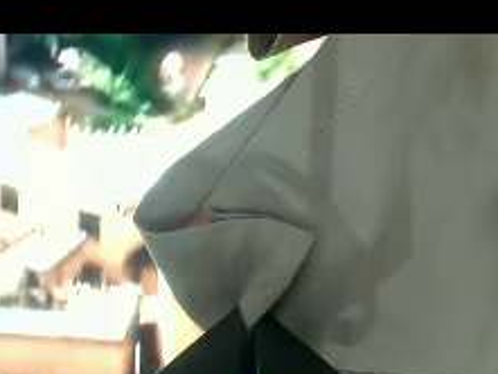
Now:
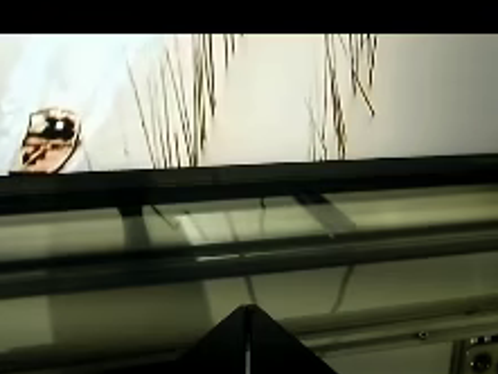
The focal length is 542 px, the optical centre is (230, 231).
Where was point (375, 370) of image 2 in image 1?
out of view
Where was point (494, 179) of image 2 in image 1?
out of view
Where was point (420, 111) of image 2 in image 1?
out of view
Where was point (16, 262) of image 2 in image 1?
out of view
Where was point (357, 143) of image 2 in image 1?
out of view
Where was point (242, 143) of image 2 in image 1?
out of view
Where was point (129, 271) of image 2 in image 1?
out of view
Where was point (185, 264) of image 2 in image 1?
out of view
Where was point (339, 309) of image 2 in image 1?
out of view
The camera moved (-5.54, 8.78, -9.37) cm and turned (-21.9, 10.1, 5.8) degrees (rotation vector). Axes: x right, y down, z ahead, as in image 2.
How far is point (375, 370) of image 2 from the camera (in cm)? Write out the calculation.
Match in image 1: out of view, so can't triangulate
Estimated depth ≈ 45.5 cm
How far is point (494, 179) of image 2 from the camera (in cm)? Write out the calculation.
Match in image 1: out of view, so can't triangulate
Estimated depth ≈ 42.2 cm
